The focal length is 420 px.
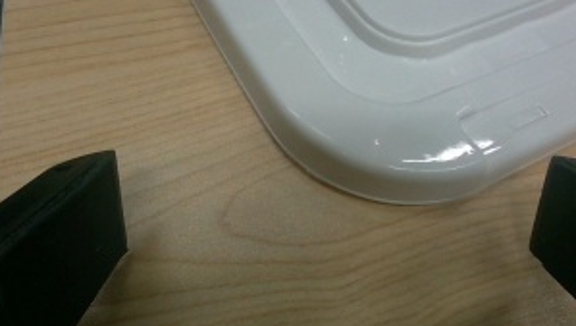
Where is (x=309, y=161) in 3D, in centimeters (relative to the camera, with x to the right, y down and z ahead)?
(0.6, -0.1, 10.9)

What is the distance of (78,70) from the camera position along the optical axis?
12.4cm

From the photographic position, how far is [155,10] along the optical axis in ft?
0.444

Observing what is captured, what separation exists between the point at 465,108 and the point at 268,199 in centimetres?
5.9

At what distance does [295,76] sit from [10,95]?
0.082 m

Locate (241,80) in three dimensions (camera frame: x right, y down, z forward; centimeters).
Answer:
(-1.3, -2.4, 12.2)

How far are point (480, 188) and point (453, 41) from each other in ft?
0.155

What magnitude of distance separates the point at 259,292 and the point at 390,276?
30 mm

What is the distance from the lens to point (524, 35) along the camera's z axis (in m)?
0.130

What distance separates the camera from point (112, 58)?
12.6 cm

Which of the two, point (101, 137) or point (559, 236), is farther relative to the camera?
point (101, 137)

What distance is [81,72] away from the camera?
4.86 inches

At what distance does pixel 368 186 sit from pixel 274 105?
0.108 feet

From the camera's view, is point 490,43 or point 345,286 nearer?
point 345,286

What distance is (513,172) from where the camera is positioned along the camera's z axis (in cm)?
11.0

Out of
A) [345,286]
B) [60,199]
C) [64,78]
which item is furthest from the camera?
[64,78]

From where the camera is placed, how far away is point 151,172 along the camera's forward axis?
0.108 metres

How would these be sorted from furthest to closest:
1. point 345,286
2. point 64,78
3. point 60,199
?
point 64,78, point 345,286, point 60,199

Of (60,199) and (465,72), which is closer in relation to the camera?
(60,199)

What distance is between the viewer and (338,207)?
105 mm

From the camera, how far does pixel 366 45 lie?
0.417ft

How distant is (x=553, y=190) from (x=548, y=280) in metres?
0.029

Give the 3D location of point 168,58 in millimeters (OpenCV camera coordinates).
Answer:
(-36, -32, 126)
